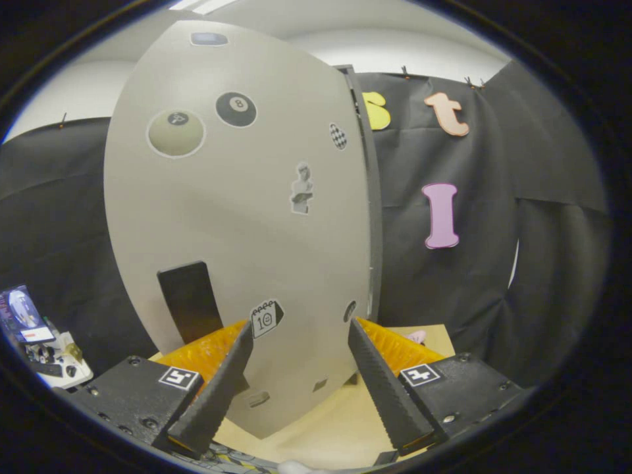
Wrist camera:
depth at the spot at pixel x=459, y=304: 84.8 centimeters.
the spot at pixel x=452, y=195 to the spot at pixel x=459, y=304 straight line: 59.0 centimeters.
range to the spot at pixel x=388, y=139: 84.6 centimeters.
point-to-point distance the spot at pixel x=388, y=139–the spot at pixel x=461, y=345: 129.0 centimeters.
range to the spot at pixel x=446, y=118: 72.1 centimeters.
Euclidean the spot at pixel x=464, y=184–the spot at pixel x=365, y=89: 70.2 centimeters.
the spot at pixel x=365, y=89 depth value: 82.5 centimeters.
